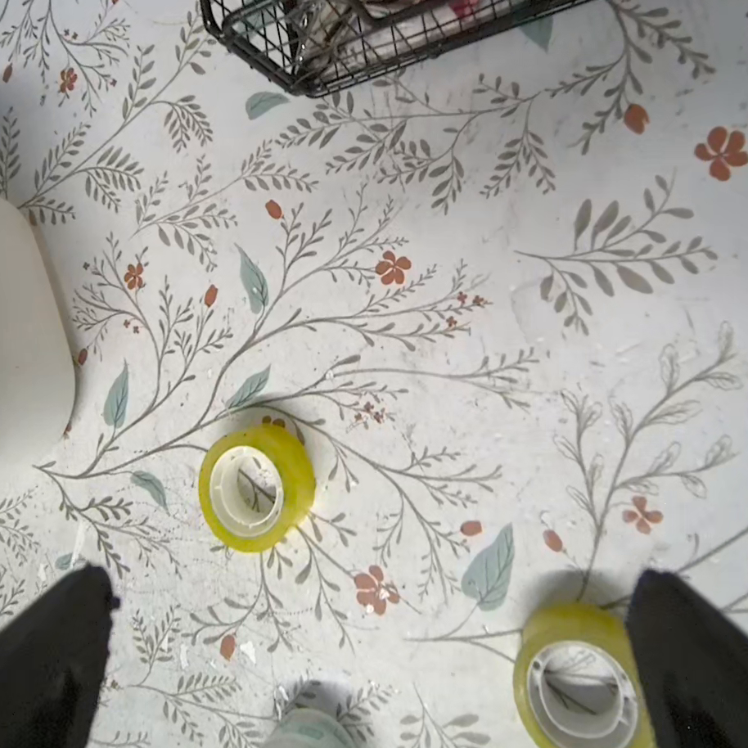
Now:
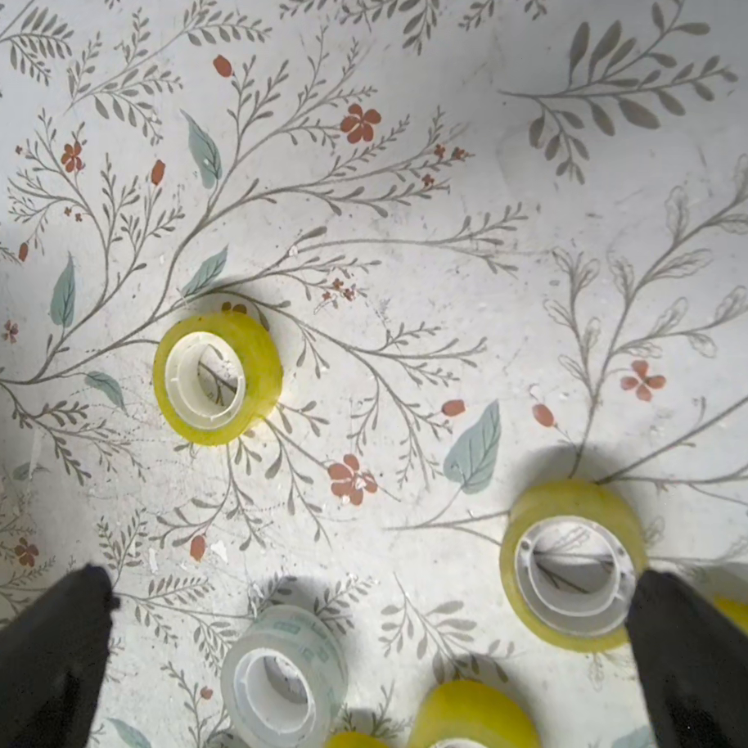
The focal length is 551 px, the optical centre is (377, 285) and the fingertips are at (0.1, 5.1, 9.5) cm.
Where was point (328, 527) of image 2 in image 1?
[352, 634]
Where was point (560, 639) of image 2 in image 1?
out of view
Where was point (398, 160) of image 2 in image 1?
[425, 302]
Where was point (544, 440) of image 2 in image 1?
[554, 564]
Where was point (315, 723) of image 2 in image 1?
out of view
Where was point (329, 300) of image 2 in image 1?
[360, 421]
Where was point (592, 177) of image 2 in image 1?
[595, 330]
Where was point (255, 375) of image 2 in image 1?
[292, 488]
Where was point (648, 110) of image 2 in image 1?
[642, 277]
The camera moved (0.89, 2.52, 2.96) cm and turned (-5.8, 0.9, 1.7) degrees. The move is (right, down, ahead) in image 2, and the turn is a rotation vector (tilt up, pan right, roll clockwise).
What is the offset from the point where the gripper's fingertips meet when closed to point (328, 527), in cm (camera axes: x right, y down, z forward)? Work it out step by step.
Match in image 1: (352, 634)
Lens distortion: small, but non-square pixels can throw off triangulation
Depth ≈ 21.9 cm
Right of the camera ≈ -2.0 cm
Down from the camera ≈ 9.0 cm
Offset = (right, down, depth) − fingertips = (-2.0, 9.0, 21.9) − (0.1, 5.1, 9.5) = (-2.1, 3.9, 12.4) cm
Is that point where the fingertips would close? no
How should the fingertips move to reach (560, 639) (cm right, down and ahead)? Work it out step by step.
Match in image 1: out of view, so can't triangulate
Depth ≈ 17.6 cm
Right of the camera ≈ 5.9 cm
Down from the camera ≈ 10.6 cm
Offset = (right, down, depth) − fingertips = (5.9, 10.6, 17.6) − (0.1, 5.1, 9.5) = (5.8, 5.5, 8.1) cm
Is that point where the fingertips would close? no
